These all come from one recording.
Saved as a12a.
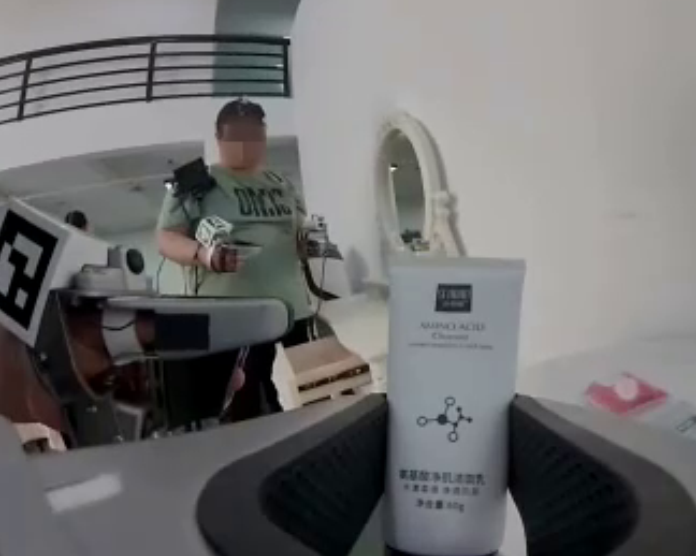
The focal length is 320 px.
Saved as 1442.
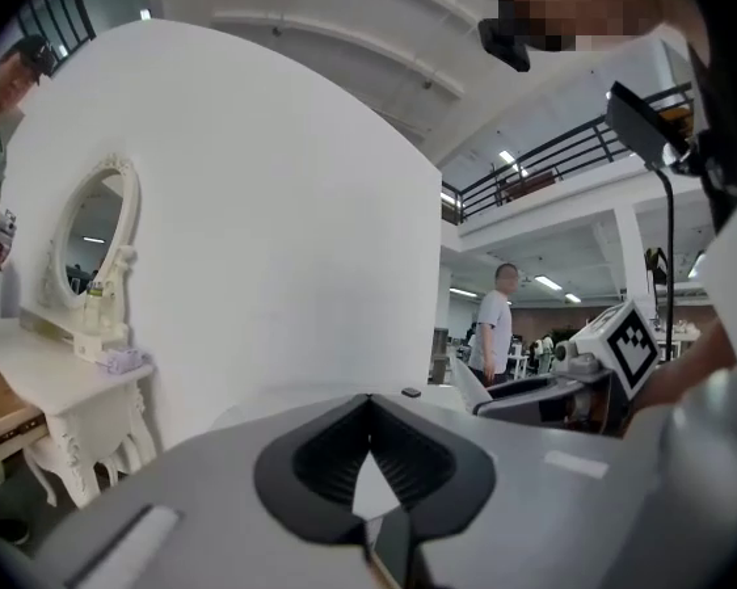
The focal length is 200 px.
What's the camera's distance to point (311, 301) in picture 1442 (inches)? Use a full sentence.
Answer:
The depth of point (311, 301) in picture 1442 is 29.8 in.
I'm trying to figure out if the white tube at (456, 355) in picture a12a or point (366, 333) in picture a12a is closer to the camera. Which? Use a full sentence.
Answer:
Comparing the white tube at (456, 355) in picture a12a with point (366, 333) in picture a12a, the nearer to the camera is the white tube at (456, 355) in picture a12a.
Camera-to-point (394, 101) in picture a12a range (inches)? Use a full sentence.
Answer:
The camera is separated from point (394, 101) in picture a12a by 53.7 in.
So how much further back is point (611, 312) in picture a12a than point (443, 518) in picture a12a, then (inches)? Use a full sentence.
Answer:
The difference in camera distance, point (611, 312) in picture a12a minus point (443, 518) in picture a12a, is 19.9 in.
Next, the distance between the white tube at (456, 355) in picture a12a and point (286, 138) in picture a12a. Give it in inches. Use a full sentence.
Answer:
As the crow flies, the white tube at (456, 355) in picture a12a to point (286, 138) in picture a12a is 155.5 in.
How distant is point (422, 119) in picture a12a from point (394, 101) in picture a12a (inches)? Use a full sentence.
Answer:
Point (394, 101) in picture a12a and point (422, 119) in picture a12a are 10.5 in apart.
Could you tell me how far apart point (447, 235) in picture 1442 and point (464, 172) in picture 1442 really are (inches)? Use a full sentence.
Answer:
The 3D distance between point (447, 235) in picture 1442 and point (464, 172) in picture 1442 comes to 103.8 in.
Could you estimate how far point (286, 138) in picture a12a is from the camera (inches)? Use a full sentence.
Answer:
From the lens, point (286, 138) in picture a12a is about 143.0 in away.
